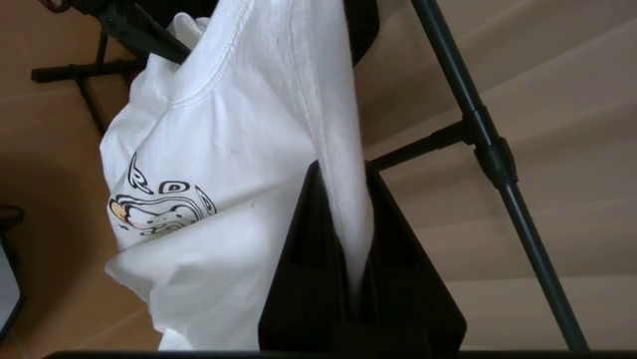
Q1. What depth does the camera see the surface at (113,96) at (inches)? No need to be exact. Number only.
A1. 48

Q2. Tell me: the surface at (574,255) or the surface at (28,46), which is nearer the camera?
A2. surface at (574,255)

Q3. What is the distance between the camera and the surface at (500,241) (inches)? No need to be exact. Number only.
A3. 27

Q4. Estimate the camera's range to the surface at (34,42). Measure in inches. No need to be exact. Number only.
A4. 42

Q5. Estimate the true distance between the surface at (28,46) and the surface at (59,24). Measure in inches. No need to be exact. Number only.
A5. 5

